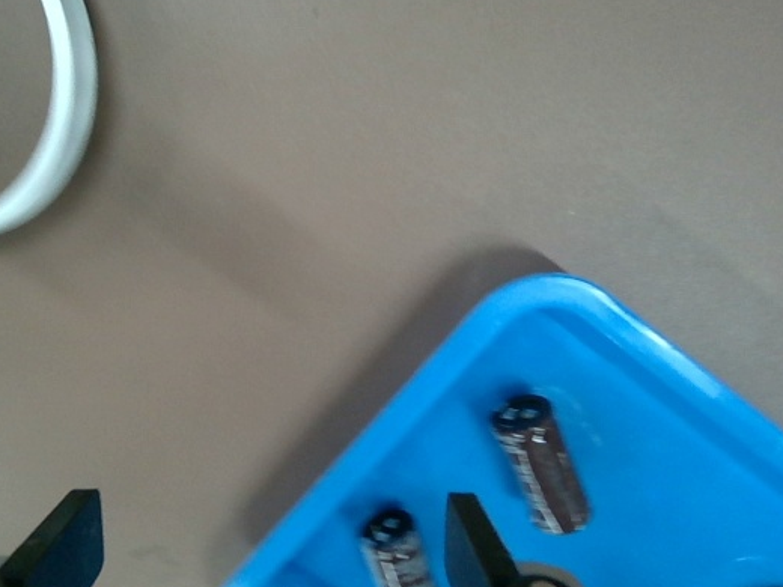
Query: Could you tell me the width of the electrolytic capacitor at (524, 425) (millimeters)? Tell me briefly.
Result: Probably around 24 mm.
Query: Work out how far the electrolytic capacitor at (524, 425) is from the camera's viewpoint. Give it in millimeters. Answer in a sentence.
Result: It's roughly 260 mm from the lens.
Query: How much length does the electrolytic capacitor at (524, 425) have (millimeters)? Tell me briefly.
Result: Somewhere around 66 mm.
